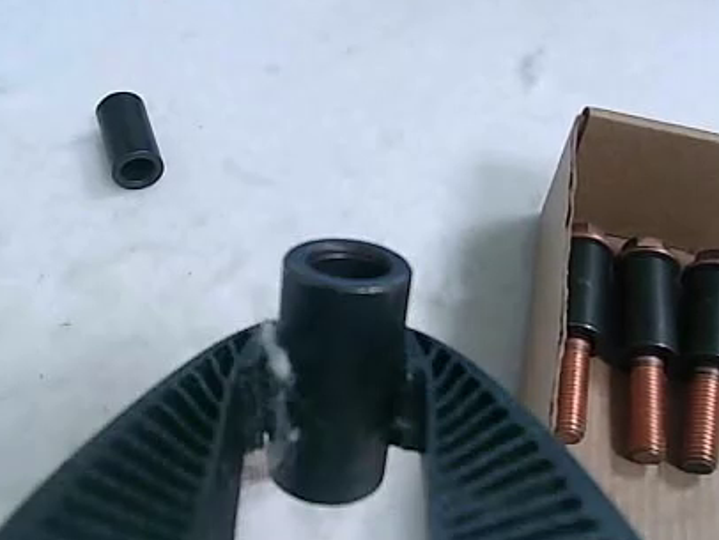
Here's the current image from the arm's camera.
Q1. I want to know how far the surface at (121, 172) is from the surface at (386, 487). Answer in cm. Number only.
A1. 13.5

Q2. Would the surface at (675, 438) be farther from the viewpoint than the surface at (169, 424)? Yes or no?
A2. Yes.

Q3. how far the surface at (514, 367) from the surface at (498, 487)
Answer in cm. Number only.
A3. 15.7

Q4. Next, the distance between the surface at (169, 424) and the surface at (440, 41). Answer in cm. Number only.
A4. 27.6

